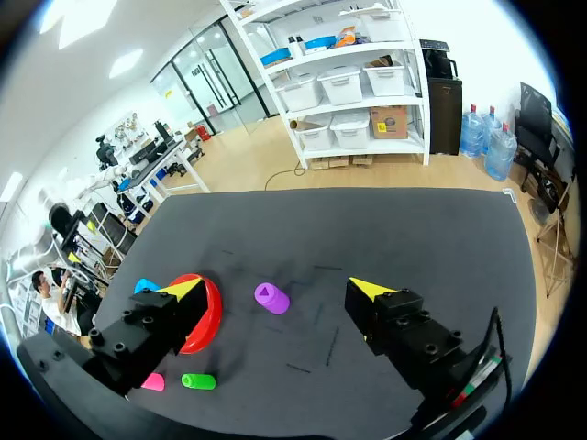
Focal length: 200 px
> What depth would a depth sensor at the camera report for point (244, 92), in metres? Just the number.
3.41
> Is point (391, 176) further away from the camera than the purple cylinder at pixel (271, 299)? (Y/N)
Y
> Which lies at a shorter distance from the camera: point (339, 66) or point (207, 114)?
point (339, 66)
